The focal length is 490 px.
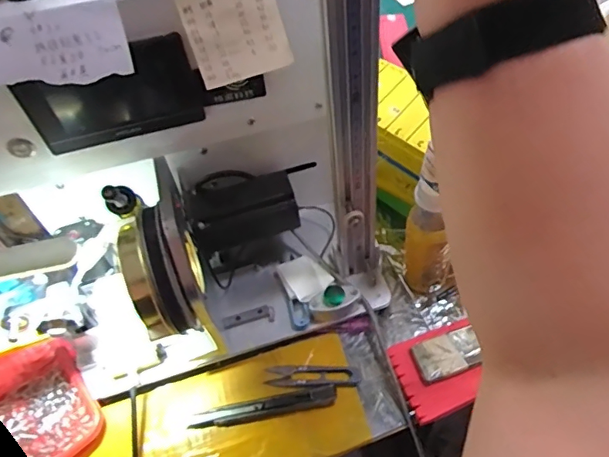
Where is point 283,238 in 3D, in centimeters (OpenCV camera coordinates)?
(-2.6, 1.2, 63.2)

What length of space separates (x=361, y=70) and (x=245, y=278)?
0.315m

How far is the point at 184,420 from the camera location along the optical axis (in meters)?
0.513

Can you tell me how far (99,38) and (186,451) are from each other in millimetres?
386

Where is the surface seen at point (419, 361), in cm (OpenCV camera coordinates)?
(12.1, 14.0, 50.6)

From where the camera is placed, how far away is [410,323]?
0.557 m

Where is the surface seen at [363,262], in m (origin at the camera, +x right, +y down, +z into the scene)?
(0.072, 0.040, 0.582)

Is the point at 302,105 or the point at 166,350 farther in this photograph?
the point at 166,350

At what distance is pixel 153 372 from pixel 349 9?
1.360 ft

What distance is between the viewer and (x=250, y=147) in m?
0.572

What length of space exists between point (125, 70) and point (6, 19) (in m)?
0.094

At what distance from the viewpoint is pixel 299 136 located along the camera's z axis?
1.895 feet

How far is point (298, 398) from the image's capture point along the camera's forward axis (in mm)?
505

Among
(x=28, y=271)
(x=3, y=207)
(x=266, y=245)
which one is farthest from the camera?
(x=3, y=207)

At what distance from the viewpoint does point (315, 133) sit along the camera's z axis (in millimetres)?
580

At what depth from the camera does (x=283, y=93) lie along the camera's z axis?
478 millimetres

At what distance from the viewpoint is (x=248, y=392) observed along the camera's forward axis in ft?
1.731

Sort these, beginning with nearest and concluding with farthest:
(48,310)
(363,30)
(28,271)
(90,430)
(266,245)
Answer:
(363,30), (28,271), (48,310), (90,430), (266,245)

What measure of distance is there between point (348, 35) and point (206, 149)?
10.13 inches

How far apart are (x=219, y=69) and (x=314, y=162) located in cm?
22.7

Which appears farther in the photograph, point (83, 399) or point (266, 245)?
point (266, 245)

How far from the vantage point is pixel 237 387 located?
0.532 meters

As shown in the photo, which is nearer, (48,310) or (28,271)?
(28,271)
